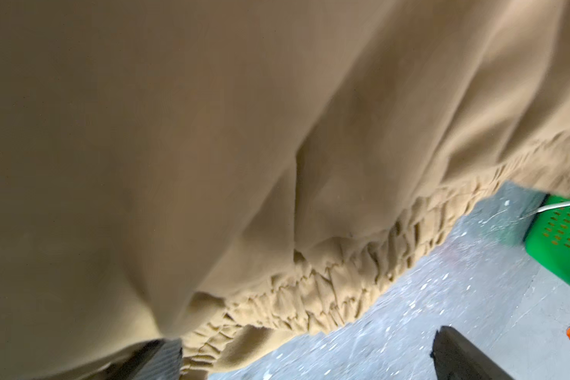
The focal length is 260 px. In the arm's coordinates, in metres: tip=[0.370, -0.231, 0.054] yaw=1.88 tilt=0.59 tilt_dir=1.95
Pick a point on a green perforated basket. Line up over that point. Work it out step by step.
Green perforated basket: at (569, 242)
Going straight down, the gripper lands at: (272, 300)
Offset right in the picture ≈ 0.381 m
Offset up in the picture ≈ -0.093 m, after correcting for the viewing angle (in raw pixels, the point is above the landing spot)
Picture right, in the arm's axes = (cos(yaw), sin(yaw)) = (cos(1.88), sin(1.88)) = (-0.304, 0.953)
Picture up, in the arm's axes = (-sin(yaw), cos(yaw)) = (-0.953, -0.304)
Move = offset right · picture right + offset up · picture up = 0.381 · (-0.304, 0.953) + (-0.093) · (-0.953, -0.304) = (-0.027, 0.391) m
New position = tip + move = (0.370, -0.231) + (-0.027, 0.391) = (0.343, 0.160) m
Distance to move = √((-0.027)² + 0.391²) = 0.392 m
Lined up before moving (within 0.02 m)? 0.392 ≥ 0.02, so no
